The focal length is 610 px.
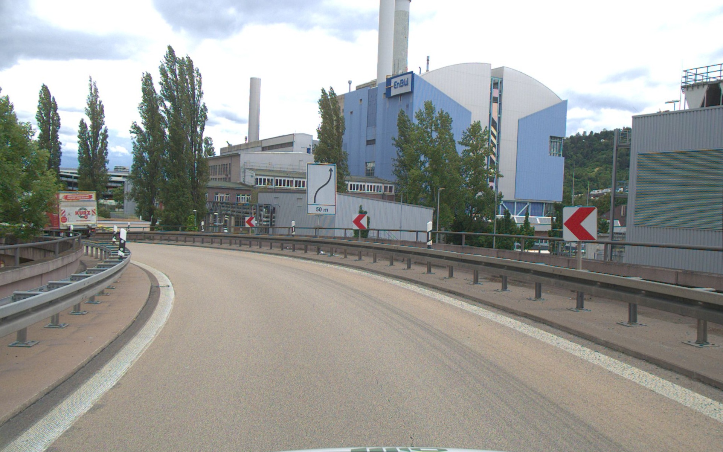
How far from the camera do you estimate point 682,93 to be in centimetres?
4319

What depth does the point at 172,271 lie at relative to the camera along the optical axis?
19.5 meters

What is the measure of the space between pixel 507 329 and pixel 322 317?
3.08 m

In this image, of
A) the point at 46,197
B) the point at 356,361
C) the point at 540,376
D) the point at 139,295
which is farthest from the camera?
the point at 46,197

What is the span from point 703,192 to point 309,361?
4092cm

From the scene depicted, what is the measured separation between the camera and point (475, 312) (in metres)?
9.92

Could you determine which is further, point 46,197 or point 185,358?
point 46,197

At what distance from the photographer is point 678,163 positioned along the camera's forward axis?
42.0 meters

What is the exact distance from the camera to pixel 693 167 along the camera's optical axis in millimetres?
41139

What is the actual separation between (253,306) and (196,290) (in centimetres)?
323

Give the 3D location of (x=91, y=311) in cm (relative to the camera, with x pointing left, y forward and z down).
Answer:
(466, 1026, 143)

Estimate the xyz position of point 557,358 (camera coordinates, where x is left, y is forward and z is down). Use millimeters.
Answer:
(-2076, 6629, 1417)

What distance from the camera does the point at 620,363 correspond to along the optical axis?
250 inches

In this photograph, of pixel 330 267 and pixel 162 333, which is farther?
pixel 330 267

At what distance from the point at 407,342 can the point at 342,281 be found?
7.52m

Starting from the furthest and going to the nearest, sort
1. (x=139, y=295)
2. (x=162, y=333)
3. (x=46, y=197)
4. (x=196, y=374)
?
(x=46, y=197), (x=139, y=295), (x=162, y=333), (x=196, y=374)

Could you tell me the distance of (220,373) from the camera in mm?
6300

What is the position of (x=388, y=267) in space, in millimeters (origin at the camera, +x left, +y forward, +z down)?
(-628, 17956, 1258)

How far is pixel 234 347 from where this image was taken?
7679 millimetres

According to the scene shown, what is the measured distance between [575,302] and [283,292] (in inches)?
246

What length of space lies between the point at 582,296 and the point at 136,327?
296 inches

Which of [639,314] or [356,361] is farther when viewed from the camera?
[639,314]

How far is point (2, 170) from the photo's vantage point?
53.5ft
